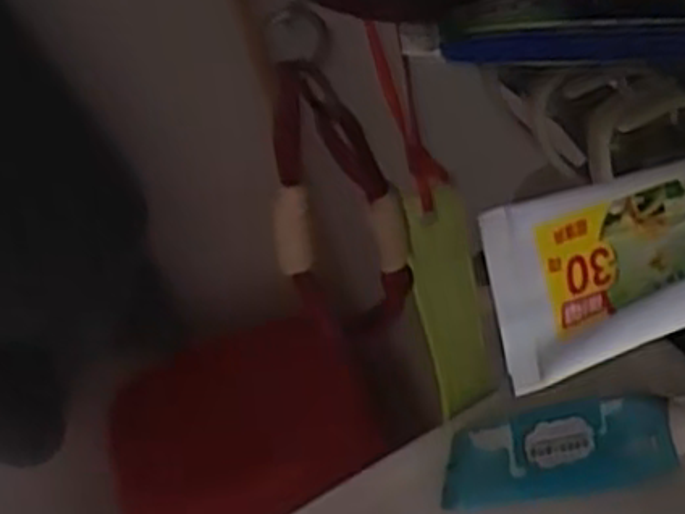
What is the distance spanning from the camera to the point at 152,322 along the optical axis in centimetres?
136.2

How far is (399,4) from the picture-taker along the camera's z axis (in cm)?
32.1

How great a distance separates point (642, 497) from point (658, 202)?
1.046 feet

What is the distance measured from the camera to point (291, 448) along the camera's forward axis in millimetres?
1298

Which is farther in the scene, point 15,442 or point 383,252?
point 15,442

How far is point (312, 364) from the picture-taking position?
131.7 centimetres

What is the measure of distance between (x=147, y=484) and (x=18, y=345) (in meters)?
0.21

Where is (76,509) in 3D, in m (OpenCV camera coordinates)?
(-0.291, 0.288, 1.357)

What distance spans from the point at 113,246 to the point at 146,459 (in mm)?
253

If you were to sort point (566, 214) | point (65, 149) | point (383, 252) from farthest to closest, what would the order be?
point (65, 149) → point (383, 252) → point (566, 214)

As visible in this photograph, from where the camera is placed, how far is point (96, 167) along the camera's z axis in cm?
129.5

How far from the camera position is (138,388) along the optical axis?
53.53 inches

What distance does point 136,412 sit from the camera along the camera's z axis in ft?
4.46

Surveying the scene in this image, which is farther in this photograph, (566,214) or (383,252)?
(383,252)

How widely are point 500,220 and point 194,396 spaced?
1114 millimetres

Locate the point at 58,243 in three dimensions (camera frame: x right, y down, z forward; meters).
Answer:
(-0.304, -0.018, 1.312)

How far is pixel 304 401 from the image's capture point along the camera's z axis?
4.312 feet

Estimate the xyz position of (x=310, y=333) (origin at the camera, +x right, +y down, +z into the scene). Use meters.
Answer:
(-0.032, 0.091, 1.342)

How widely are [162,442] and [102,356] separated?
12.1 cm

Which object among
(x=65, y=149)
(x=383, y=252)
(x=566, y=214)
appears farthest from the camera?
(x=65, y=149)

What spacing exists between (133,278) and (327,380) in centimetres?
25.5

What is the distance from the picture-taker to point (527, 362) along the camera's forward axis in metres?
0.25
